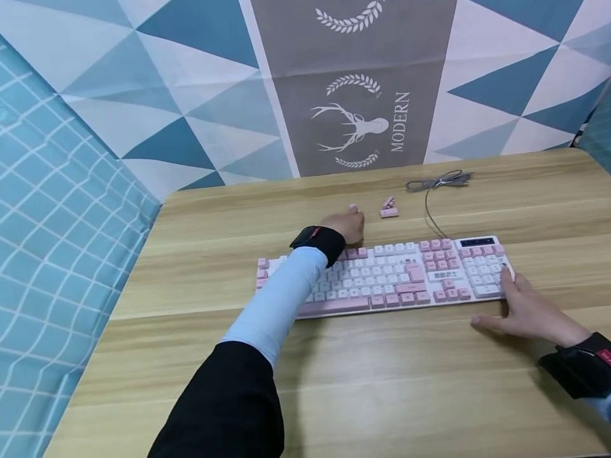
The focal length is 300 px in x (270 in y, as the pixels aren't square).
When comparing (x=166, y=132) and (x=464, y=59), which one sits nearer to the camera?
(x=464, y=59)

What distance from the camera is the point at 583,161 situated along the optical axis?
584 mm

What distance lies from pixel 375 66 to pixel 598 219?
0.498m

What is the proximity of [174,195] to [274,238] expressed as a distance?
311 millimetres

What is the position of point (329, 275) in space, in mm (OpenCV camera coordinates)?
(42, 87, 502)

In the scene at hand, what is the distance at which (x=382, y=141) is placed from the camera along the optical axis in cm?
62.3

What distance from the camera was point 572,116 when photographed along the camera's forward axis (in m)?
0.559

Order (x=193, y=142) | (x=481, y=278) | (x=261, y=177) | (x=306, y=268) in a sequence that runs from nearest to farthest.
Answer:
(x=306, y=268)
(x=481, y=278)
(x=193, y=142)
(x=261, y=177)

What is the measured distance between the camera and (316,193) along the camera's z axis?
2.240ft

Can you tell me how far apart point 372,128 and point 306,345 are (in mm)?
472

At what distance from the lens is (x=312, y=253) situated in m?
0.404

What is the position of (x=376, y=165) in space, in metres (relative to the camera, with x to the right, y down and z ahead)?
(0.168, -0.168, 0.685)

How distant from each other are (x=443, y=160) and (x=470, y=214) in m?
0.196

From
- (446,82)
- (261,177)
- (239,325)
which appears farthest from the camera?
(261,177)

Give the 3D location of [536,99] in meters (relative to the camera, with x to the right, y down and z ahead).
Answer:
(0.447, -0.280, 0.524)

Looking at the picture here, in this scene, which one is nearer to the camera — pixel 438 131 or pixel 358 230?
pixel 358 230

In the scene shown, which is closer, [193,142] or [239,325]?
[239,325]

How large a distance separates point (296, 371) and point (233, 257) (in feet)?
0.876

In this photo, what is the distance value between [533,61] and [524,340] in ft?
1.678

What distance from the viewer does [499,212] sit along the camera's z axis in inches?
20.87

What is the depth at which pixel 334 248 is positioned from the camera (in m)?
0.428

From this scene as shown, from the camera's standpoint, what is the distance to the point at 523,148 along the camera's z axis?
0.635 m

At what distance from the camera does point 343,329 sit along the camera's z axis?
0.458 metres
